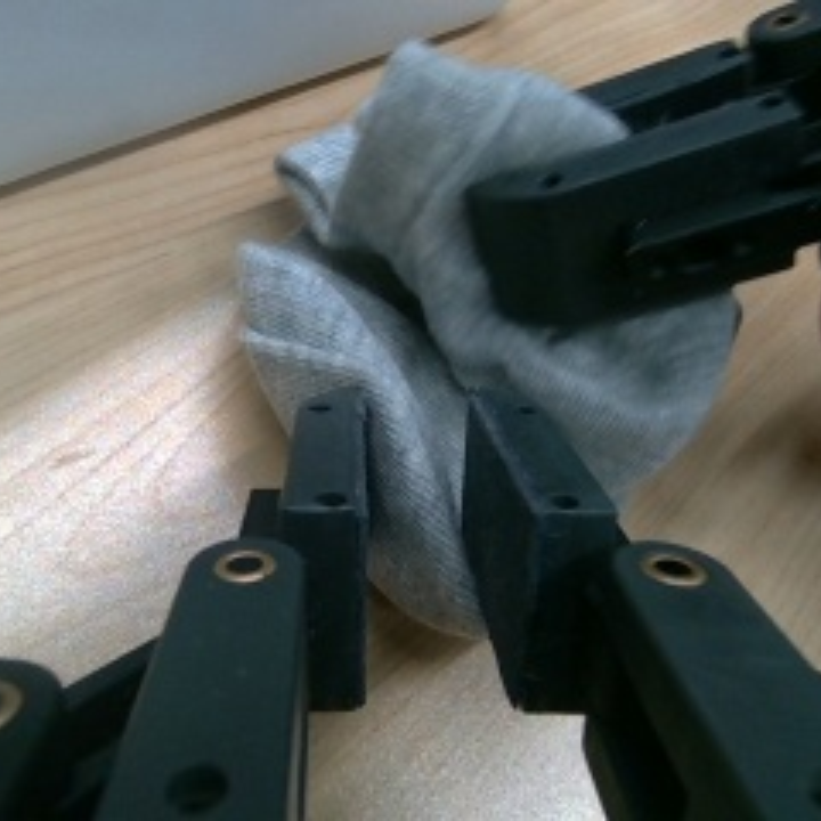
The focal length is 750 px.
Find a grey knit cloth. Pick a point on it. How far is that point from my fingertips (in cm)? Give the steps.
Where the fingertips would meet: at (405, 460), depth ≈ 11.4 cm
Grey knit cloth: at (460, 124), depth ≈ 10.6 cm
Ahead = object depth − fingertip depth = 10.6 − 11.4 = -0.8 cm
Right of the fingertips ≈ 0.7 cm
Down from the fingertips ≈ -4.8 cm
Straight-line distance = √(ahead² + right² + down²) = √((-0.8)² + 0.7² + (-4.8)²) = 4.9 cm
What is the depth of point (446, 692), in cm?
10.9
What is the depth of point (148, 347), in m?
0.130
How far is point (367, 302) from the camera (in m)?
0.113
